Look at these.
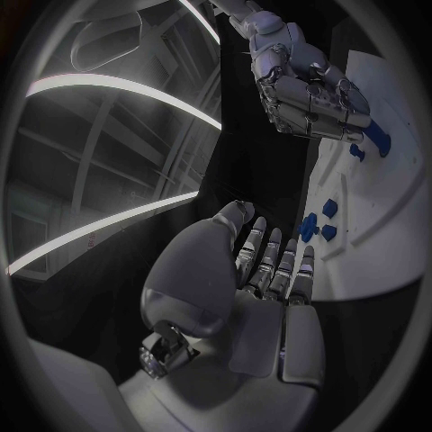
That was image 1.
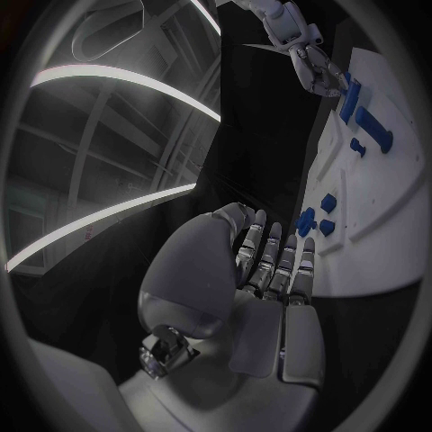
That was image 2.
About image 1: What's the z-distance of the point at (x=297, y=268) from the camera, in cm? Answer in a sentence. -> Looking through the camera, the point at (x=297, y=268) is about 19.7 cm away.
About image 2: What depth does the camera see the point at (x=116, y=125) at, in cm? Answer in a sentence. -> From where the picture was taken, the point at (x=116, y=125) is about 127.9 cm away.
